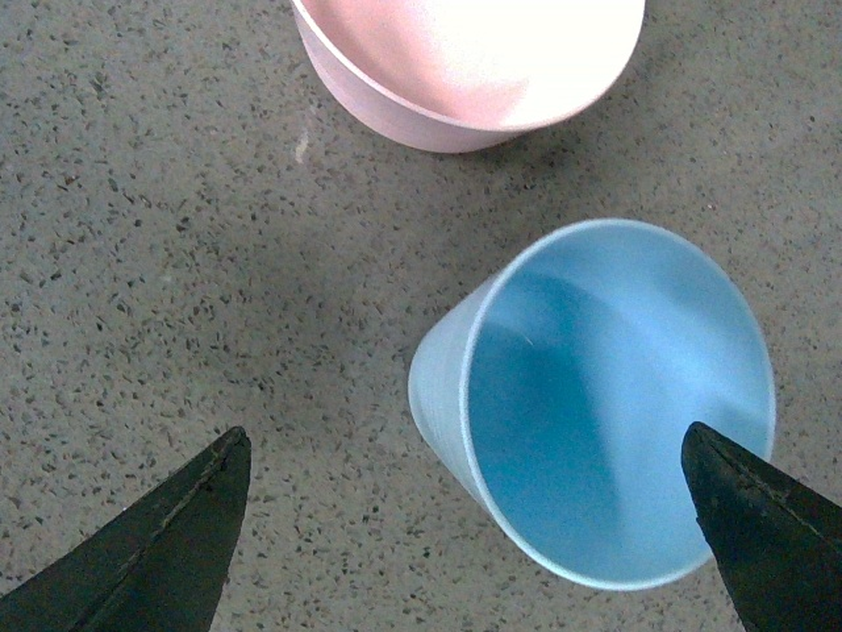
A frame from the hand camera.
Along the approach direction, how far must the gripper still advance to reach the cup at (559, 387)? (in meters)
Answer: 0.073 m.
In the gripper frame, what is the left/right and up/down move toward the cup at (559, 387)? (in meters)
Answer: Right by 0.041 m, down by 0.043 m.
